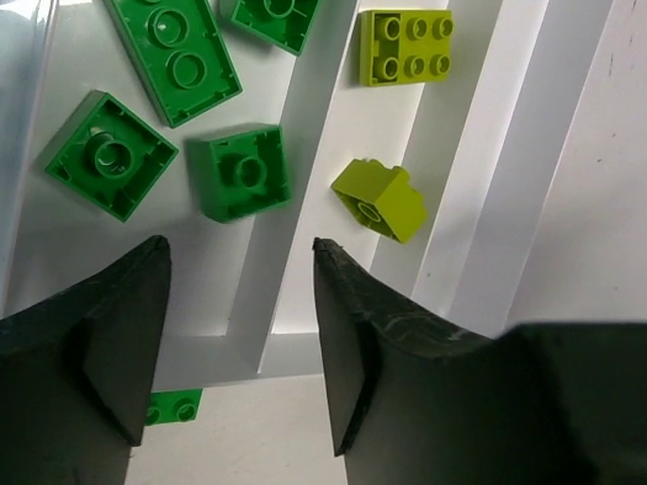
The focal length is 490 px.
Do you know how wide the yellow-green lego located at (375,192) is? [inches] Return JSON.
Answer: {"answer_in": 1.7}
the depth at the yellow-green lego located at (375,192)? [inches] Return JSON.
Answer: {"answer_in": 8.4}
